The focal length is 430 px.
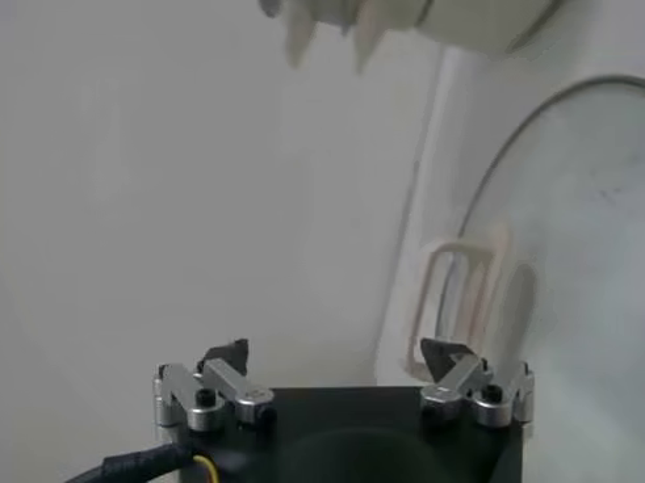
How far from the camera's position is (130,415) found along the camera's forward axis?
2.349ft

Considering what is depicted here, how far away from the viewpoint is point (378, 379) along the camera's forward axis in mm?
644

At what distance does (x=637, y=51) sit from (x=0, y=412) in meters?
0.951

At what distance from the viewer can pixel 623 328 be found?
19.3cm

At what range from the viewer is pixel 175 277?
691mm

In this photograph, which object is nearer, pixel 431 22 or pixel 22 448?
pixel 431 22

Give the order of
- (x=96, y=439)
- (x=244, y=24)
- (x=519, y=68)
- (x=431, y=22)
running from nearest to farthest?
(x=431, y=22), (x=519, y=68), (x=244, y=24), (x=96, y=439)

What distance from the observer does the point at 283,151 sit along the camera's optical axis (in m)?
0.671

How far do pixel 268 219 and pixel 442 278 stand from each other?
32.4 centimetres

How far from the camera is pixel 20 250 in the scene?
26.99 inches

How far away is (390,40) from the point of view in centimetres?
65.3

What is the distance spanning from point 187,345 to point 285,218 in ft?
0.873

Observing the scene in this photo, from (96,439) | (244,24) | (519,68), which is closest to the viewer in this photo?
(519,68)

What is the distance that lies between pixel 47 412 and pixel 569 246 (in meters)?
0.822

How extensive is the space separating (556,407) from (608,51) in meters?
0.199

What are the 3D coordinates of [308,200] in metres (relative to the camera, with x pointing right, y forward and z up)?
(-0.023, 0.679, 0.065)

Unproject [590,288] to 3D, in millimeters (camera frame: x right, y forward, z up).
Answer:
(135, 219, -24)

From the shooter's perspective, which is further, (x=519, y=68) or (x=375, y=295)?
(x=375, y=295)

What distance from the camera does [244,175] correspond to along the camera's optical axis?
2.214 feet

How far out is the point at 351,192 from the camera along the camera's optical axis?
678 mm

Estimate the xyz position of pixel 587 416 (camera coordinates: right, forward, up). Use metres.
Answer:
(0.124, 0.202, -0.082)

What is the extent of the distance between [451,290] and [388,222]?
0.302 meters

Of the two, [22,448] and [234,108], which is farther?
[22,448]
